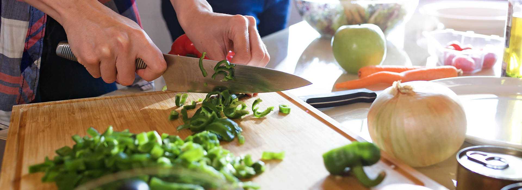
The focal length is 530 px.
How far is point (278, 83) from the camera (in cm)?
61.9
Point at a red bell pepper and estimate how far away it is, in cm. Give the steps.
Position in the image: (189, 48)
Edges: (172, 44), (232, 57)
Size in the image = sqrt((232 - 172)**2 + (57 - 44)**2) = 61 px
Real size ~ 9.4 cm
Depth = focal length * real size / size in the image = 530 * 9.4 / 61 = 81.7 cm
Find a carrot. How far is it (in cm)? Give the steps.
Position in the image: (402, 77)
Edges: (335, 84), (460, 69)
Size in the image = sqrt((460 - 335)**2 + (84 - 69)**2) = 126 px
Real size ~ 17.4 cm
Depth = focal length * real size / size in the image = 530 * 17.4 / 126 = 73.2 cm
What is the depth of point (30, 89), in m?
0.724
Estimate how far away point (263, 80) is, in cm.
61.8
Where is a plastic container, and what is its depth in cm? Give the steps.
Position in the image: (464, 57)
Edges: (428, 44), (501, 55)
Size in the image = sqrt((501 - 428)**2 + (55 - 44)**2) = 74 px
Real size ~ 10.9 cm
Depth = focal length * real size / size in the image = 530 * 10.9 / 74 = 78.1 cm
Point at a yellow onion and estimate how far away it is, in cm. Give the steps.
Position in the image: (418, 122)
Edges: (368, 115), (465, 129)
Size in the image = sqrt((465 - 368)**2 + (129 - 115)**2) = 98 px
Real size ~ 9.0 cm
Depth = focal length * real size / size in the image = 530 * 9.0 / 98 = 48.7 cm
